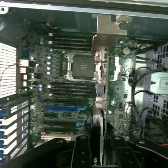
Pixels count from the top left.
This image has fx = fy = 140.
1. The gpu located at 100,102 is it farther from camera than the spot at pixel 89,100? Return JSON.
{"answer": false}
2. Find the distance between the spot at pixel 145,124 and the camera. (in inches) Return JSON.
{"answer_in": 13.4}
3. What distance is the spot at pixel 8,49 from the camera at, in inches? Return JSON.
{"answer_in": 12.1}
